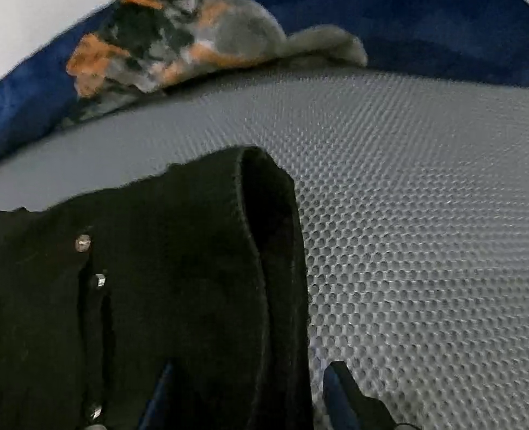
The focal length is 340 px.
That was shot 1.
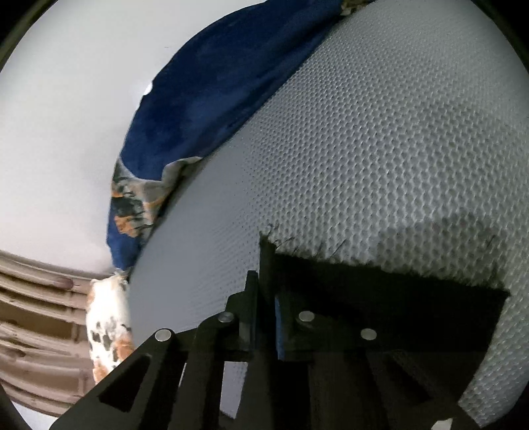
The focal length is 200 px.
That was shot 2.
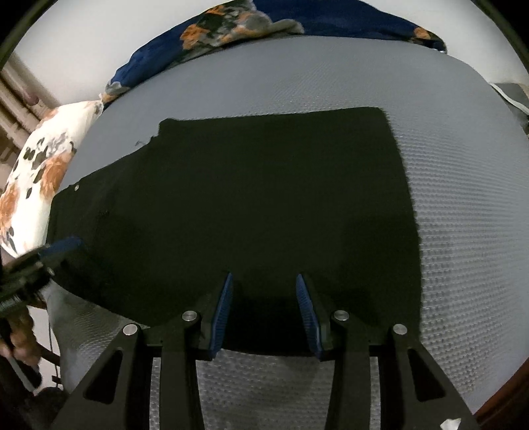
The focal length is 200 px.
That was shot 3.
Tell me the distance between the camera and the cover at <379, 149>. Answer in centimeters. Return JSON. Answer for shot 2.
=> {"result_cm": 9.5}
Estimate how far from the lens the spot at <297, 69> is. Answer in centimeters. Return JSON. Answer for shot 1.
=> {"result_cm": 29.2}
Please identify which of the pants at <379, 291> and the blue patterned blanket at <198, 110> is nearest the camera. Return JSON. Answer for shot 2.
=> {"result": "pants"}
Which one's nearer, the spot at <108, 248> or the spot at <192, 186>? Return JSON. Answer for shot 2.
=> {"result": "spot at <192, 186>"}
